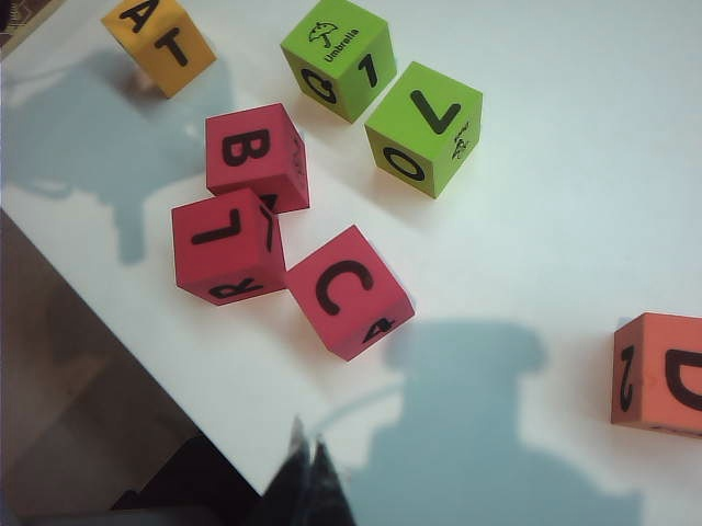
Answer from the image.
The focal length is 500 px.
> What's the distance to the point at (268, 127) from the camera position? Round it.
Roughly 31 cm
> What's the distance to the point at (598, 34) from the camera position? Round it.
Roughly 34 cm
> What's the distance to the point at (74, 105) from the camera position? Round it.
Roughly 42 cm
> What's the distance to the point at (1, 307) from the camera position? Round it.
Roughly 132 cm
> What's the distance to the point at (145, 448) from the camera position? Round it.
Roughly 112 cm
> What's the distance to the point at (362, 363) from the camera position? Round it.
Roughly 30 cm
